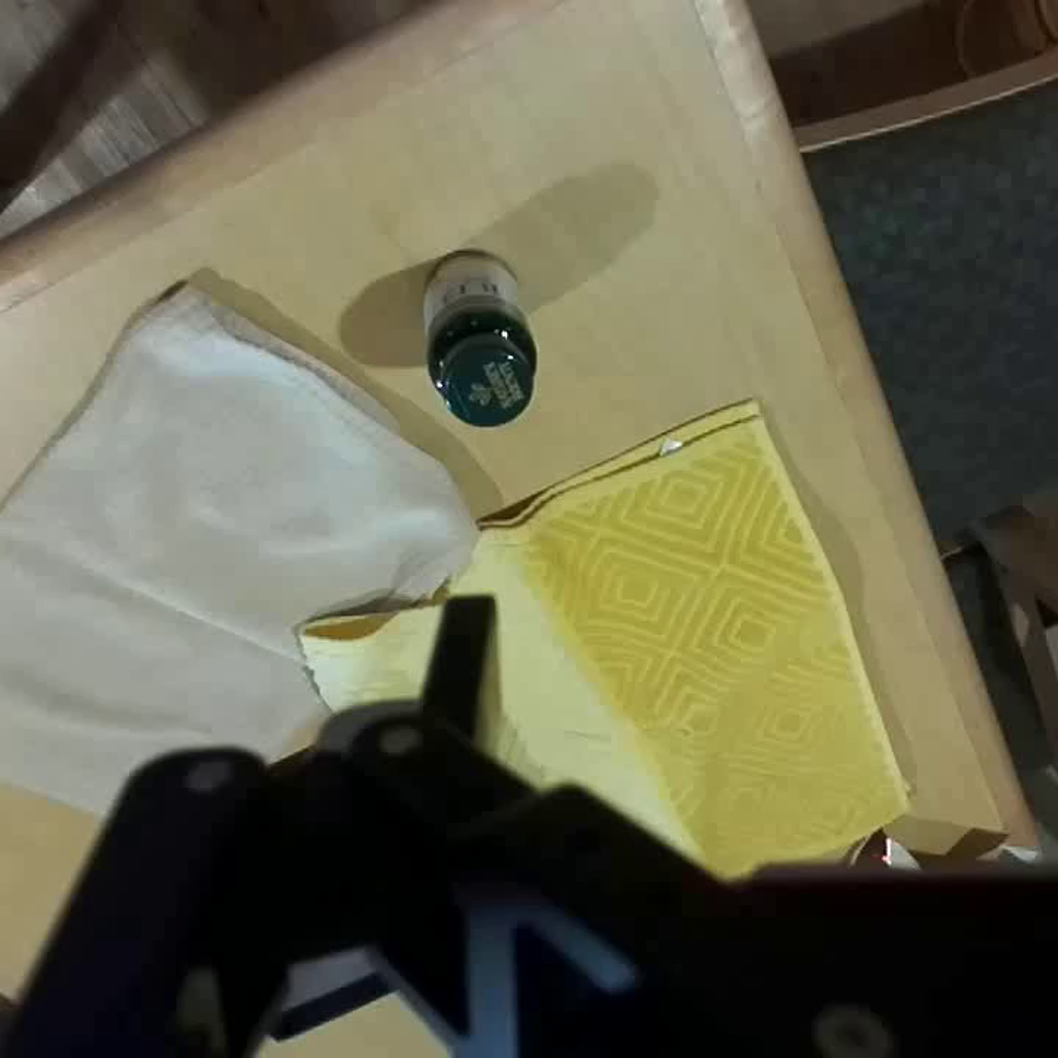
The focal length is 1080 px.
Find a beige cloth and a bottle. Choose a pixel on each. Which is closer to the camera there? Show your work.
Beige cloth: at (225, 512), depth ≈ 59.3 cm
Bottle: at (479, 347), depth ≈ 45.9 cm
Comparison: 45.9 < 59.3
Closer to the camera: bottle
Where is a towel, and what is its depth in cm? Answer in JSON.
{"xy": [682, 700], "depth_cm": 71.4}
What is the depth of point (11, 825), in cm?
71.1
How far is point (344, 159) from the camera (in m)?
0.509
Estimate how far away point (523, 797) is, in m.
0.100
